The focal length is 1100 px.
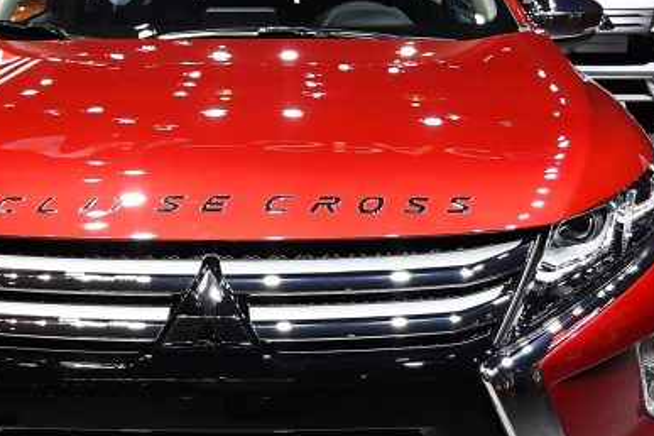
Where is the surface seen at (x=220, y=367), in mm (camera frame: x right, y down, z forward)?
(-138, 193, 1425)

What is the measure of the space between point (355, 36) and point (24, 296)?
3.79 ft

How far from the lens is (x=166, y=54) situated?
2155 mm

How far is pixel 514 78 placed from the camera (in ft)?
6.70

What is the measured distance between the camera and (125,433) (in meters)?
1.44

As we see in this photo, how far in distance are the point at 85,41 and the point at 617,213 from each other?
1.20 metres

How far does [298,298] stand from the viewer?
1464 mm

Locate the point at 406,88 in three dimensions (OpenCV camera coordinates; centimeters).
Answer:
(14, -23, 194)

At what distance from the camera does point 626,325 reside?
5.15ft

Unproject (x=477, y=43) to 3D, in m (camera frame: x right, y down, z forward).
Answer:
(0.32, -0.37, 2.34)

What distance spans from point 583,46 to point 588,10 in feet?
16.0

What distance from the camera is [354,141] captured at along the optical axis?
5.50ft

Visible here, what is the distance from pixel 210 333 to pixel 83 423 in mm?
202

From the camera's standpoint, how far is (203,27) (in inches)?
96.9

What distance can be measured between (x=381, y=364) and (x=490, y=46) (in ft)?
3.46

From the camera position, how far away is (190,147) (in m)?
1.63

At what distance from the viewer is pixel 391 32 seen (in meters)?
2.46

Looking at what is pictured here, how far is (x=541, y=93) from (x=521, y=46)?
1.23 feet
